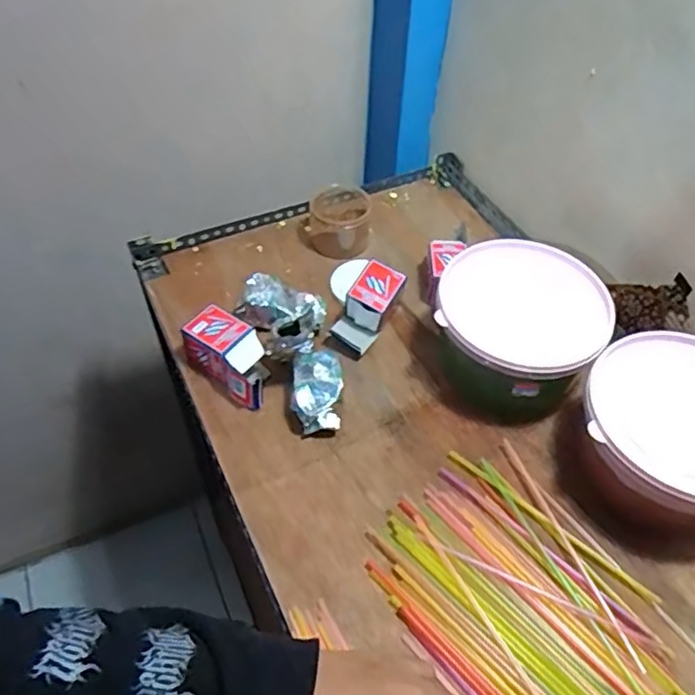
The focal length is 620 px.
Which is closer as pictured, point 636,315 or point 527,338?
point 527,338

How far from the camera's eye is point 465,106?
3.027 ft

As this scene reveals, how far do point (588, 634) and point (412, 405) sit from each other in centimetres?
28.5

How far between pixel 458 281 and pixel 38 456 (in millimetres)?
1173

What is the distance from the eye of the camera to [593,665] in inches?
21.23

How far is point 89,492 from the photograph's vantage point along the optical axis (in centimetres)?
155.2

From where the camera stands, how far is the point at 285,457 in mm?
672

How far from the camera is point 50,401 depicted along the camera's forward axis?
4.534 ft

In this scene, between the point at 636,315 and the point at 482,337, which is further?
the point at 636,315

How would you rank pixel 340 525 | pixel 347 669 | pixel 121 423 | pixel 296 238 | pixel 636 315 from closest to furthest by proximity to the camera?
pixel 347 669
pixel 340 525
pixel 636 315
pixel 296 238
pixel 121 423

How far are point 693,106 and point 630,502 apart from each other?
0.409 meters

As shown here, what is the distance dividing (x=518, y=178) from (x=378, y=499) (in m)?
0.494

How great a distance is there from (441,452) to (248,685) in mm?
322

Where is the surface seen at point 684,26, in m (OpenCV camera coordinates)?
(0.326, -0.310, 0.567)

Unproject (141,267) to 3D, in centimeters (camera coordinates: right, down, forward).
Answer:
(-27.9, -11.0, 84.6)

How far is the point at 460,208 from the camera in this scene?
0.974 meters

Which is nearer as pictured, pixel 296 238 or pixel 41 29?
pixel 41 29

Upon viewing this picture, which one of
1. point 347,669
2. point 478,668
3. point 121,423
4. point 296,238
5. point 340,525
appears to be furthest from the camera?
point 121,423

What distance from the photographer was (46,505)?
154.8 centimetres

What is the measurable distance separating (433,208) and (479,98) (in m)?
0.177

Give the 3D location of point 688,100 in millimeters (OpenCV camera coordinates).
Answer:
(346, -250, 599)

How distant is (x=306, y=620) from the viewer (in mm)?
567

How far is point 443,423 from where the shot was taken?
0.711 meters
